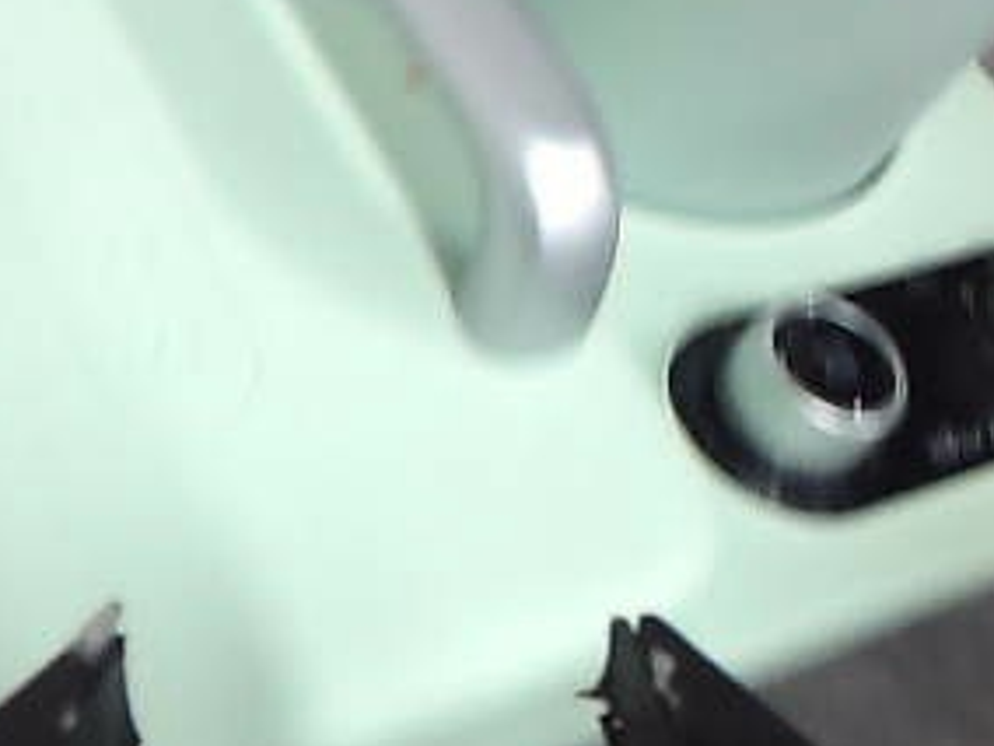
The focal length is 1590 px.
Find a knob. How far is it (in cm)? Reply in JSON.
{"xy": [813, 387], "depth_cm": 30.7}
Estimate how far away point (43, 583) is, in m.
0.221
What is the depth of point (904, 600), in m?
0.314
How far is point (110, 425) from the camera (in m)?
0.239
